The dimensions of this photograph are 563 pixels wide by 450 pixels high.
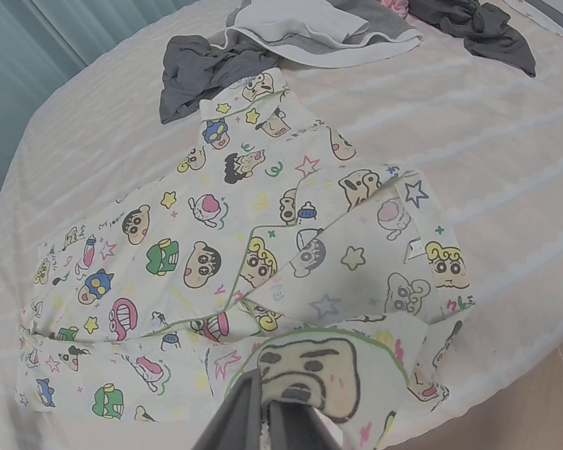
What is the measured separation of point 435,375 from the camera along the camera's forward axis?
0.171 m

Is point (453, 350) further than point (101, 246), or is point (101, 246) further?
point (101, 246)

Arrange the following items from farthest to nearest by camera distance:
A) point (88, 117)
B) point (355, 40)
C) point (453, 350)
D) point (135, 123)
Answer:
point (88, 117) → point (135, 123) → point (355, 40) → point (453, 350)

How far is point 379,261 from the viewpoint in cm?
22.1

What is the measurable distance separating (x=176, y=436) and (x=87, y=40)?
164.6 cm

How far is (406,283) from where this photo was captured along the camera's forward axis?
21.0 centimetres

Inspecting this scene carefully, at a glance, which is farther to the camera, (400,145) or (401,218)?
(400,145)

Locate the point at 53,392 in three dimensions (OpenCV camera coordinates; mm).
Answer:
(-287, 211, 195)

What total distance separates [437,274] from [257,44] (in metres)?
0.432

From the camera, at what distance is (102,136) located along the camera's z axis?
46.4 centimetres

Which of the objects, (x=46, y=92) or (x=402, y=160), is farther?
(x=46, y=92)

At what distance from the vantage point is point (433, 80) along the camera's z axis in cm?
31.7

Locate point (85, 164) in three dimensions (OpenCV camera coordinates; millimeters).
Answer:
(-416, -138, 435)

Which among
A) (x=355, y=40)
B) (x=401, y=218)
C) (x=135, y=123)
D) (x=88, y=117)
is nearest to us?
(x=401, y=218)

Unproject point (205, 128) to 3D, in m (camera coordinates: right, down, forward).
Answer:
(-0.108, -0.141, 0.341)

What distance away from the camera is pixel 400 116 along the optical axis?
11.70 inches

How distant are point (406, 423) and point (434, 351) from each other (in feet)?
0.235

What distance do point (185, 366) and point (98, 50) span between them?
1.584 metres

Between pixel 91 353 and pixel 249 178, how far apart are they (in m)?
0.282

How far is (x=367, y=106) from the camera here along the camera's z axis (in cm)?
31.6

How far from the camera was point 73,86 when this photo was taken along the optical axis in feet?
2.552

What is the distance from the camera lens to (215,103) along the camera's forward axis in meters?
0.351

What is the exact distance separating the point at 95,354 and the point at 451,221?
1.363 ft
